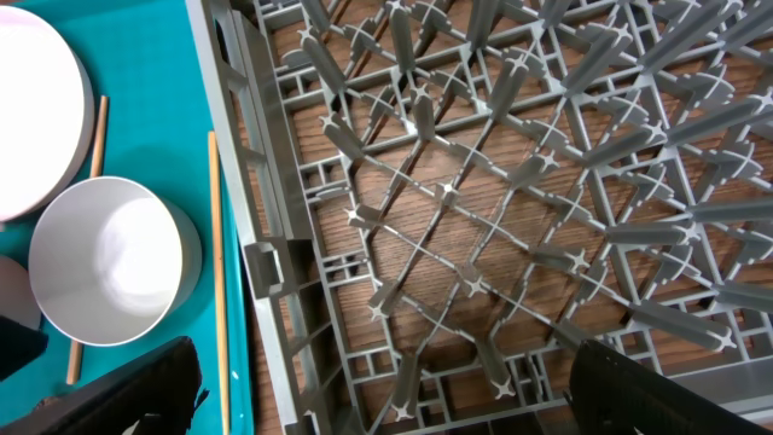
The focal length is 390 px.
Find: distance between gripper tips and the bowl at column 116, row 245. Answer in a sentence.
Measured from the fingertips, the bowl at column 116, row 245 is 30.8 cm away.

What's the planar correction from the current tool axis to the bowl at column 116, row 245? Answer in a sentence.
The sideways and vertical offset from the gripper's axis to the bowl at column 116, row 245 is 21.7 cm left and 8.2 cm down.

